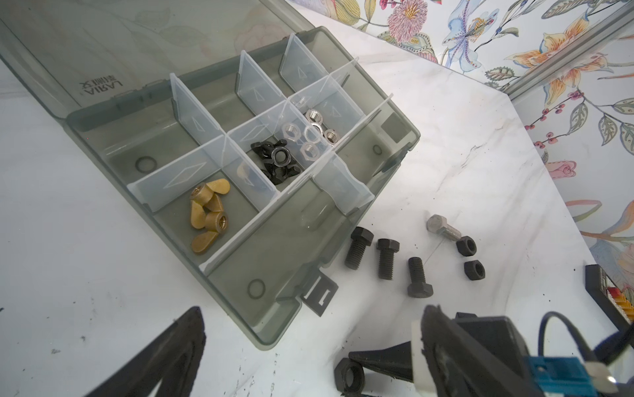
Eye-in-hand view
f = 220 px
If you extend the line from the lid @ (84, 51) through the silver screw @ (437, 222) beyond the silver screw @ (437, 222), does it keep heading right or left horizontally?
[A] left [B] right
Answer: [B] right
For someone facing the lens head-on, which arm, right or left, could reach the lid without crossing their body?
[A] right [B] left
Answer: [A] right
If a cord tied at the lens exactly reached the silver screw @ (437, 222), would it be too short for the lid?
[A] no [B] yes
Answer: [A] no
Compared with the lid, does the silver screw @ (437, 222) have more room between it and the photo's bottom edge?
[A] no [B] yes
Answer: [A] no
